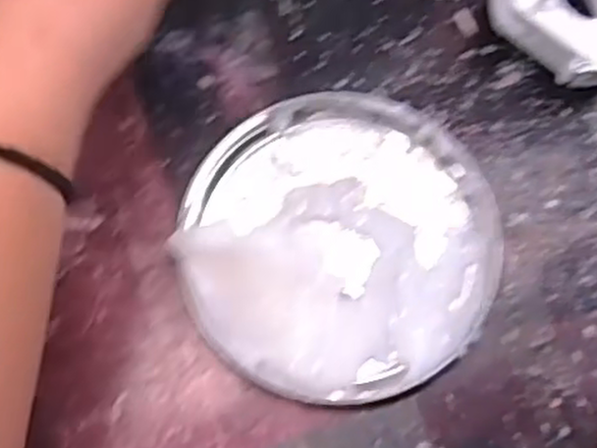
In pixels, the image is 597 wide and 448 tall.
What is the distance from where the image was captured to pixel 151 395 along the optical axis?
1.015 ft

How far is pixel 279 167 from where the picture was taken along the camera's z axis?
0.338m

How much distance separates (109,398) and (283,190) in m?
0.114

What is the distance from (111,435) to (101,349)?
0.035 m

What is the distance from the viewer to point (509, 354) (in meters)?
0.317

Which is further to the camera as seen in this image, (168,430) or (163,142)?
(163,142)

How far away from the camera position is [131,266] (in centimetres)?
32.5

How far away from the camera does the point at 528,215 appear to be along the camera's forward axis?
1.103 feet

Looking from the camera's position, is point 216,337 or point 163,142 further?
point 163,142

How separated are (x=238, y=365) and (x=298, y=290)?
0.038m

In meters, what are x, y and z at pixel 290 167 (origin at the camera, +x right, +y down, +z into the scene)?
(-0.004, -0.025, 0.339)

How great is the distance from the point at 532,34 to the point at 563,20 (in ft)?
0.043

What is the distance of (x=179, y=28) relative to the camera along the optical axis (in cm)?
35.8

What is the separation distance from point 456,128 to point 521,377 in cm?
11.2

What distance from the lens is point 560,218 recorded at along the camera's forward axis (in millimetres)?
336

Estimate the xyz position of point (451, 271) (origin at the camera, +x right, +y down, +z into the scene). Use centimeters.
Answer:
(6.4, 2.0, 32.3)

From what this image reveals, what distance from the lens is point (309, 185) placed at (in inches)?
13.25

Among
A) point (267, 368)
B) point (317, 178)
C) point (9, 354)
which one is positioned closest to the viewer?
point (9, 354)

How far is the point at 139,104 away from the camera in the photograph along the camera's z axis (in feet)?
1.134

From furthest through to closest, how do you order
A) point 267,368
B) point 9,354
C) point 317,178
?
1. point 317,178
2. point 267,368
3. point 9,354

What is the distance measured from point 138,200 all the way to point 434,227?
0.129 meters

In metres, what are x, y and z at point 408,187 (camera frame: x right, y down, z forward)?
(0.048, -0.016, 0.339)
